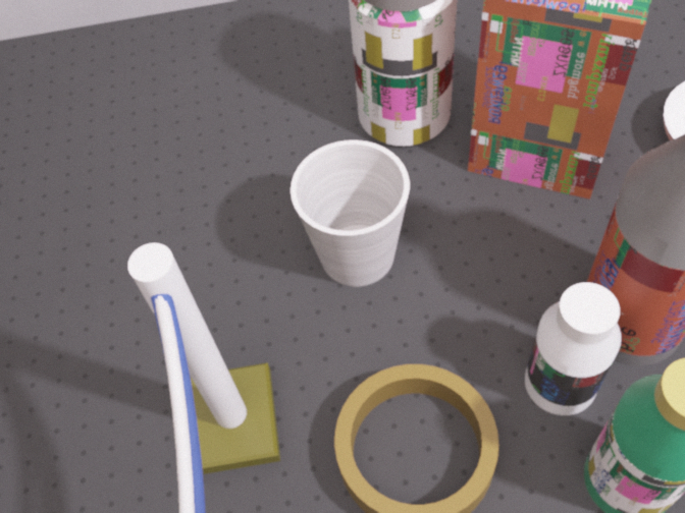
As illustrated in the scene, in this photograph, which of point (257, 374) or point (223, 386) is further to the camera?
point (257, 374)

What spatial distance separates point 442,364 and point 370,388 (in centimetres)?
5.7

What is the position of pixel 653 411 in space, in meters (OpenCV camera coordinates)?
(0.143, 0.071, 0.367)

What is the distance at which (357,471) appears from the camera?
45.4 centimetres

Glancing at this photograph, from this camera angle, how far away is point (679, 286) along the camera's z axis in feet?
1.368

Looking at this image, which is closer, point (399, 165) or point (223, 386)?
point (223, 386)

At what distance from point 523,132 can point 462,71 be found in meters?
0.131

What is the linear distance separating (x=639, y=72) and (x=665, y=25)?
0.195 feet

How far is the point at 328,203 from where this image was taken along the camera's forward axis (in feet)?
1.783

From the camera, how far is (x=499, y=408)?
1.617ft

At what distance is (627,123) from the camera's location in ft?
1.986

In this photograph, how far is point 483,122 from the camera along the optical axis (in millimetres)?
543

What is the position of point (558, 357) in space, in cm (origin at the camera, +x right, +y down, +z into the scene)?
(11.7, 5.5, 43.3)

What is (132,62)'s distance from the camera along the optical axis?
0.683m

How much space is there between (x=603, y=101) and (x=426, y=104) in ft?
0.422

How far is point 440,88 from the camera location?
565mm

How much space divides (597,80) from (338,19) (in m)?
0.283

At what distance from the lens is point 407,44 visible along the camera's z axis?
20.35 inches

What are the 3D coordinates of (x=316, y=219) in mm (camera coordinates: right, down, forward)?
(-18, -25, 538)

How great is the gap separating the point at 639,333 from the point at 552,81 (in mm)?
161
